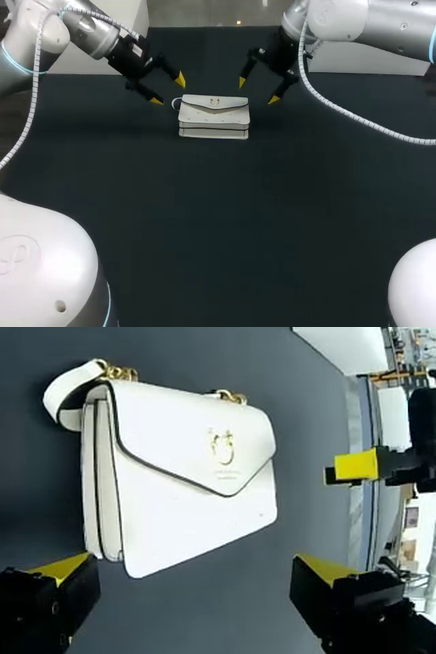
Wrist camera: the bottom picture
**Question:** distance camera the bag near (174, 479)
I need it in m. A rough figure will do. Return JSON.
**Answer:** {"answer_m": 0.21}

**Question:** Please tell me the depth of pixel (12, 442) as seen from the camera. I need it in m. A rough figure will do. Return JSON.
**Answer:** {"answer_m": 0.16}

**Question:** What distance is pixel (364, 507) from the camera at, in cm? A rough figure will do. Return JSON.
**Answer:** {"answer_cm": 96}

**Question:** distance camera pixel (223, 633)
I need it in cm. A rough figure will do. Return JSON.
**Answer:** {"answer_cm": 36}

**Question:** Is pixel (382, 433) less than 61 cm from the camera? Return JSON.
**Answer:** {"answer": false}

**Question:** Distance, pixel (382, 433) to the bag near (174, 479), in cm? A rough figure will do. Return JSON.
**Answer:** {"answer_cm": 150}

